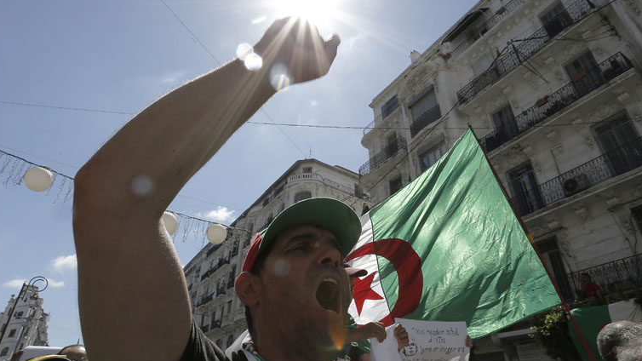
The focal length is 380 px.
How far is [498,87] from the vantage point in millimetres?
16142

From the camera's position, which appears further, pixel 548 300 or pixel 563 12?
pixel 563 12

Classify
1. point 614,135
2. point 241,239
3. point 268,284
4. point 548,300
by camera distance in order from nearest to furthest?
point 268,284
point 548,300
point 614,135
point 241,239

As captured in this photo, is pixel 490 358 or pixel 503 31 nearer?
pixel 490 358

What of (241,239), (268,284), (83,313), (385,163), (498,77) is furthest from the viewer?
(241,239)

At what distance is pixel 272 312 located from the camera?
1280 mm

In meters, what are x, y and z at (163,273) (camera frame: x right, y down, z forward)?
(-0.25, 0.15, 0.60)

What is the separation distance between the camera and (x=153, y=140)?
0.59 metres

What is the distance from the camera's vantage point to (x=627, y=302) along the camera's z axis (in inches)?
311

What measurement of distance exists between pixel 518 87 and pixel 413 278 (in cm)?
1492

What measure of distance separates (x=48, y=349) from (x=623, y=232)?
1425cm

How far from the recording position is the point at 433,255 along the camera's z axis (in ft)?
12.6

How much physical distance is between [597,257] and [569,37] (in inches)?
321

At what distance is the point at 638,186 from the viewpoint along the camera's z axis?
37.8 ft

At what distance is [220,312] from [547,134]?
2971cm

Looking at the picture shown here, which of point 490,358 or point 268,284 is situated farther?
point 490,358

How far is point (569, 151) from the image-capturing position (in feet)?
44.2

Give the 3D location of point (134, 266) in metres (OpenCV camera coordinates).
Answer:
(-0.28, 0.13, 0.56)

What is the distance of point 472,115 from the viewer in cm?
1728

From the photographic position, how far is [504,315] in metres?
3.11

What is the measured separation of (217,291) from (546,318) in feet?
97.5

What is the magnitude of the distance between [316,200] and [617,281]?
12.6m

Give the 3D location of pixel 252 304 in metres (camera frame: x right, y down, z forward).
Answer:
(-0.26, 0.47, 1.41)
